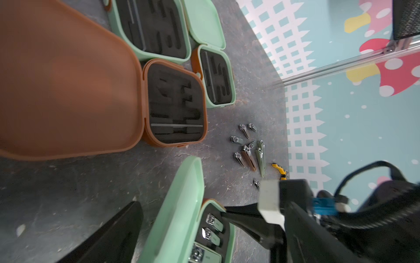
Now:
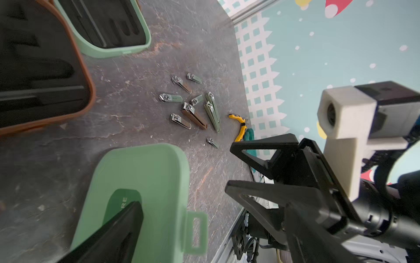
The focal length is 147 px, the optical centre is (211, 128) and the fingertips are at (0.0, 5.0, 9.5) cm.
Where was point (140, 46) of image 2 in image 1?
[229, 103]
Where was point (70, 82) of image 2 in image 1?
[198, 122]
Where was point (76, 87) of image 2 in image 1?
[199, 126]
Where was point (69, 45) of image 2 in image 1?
[202, 102]
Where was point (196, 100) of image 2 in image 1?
[252, 145]
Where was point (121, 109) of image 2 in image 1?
[211, 142]
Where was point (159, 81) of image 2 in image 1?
[232, 126]
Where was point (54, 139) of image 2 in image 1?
[182, 153]
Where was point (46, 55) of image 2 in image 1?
[193, 106]
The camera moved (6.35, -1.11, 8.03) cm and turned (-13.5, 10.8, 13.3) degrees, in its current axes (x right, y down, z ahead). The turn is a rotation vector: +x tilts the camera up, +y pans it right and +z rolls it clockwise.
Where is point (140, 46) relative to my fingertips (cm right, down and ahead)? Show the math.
Same point in image 1: (229, 103)
Lens distortion: small
With the camera's turn undone = (229, 103) rotated by (13.5, -10.8, -13.3) degrees = (191, 65)
Parallax in x = 191 - 140 = 51 px
Pixels from centre = 191 - 211 = -20 px
Depth = (focal length * move right - pixels from centre * move ahead) / parallax = (147 * 6.35 - (-20) * 8.03) / 51 = (933.45 - (-160.6)) / 51 = 1094.05 / 51 = 21.5 cm
Right of the camera ≈ -10.4 cm
Down from the camera ≈ -11.2 cm
From the fingertips = (right, down, depth) - fingertips = (-10.4, -11.2, 21.5) - (0.0, 5.0, 9.5) = (-10.4, -16.2, 12.0) cm
Between the fingers? no
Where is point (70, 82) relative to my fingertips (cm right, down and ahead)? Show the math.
Same point in image 1: (198, 122)
Lens distortion: small
With the camera's turn undone = (198, 122) rotated by (13.5, -10.8, -13.3) degrees = (163, 92)
Parallax in x = 163 - 70 = 93 px
Pixels from centre = 163 - 211 = -48 px
Depth = (focal length * move right - pixels from centre * move ahead) / parallax = (147 * 6.35 - (-48) * 8.03) / 93 = (933.45 - (-385.44)) / 93 = 1318.89 / 93 = 14.2 cm
Right of the camera ≈ -13.7 cm
Down from the camera ≈ -4.1 cm
From the fingertips = (right, down, depth) - fingertips = (-13.7, -4.1, 14.2) - (0.0, 5.0, 9.5) = (-13.7, -9.1, 4.7) cm
Between the fingers? no
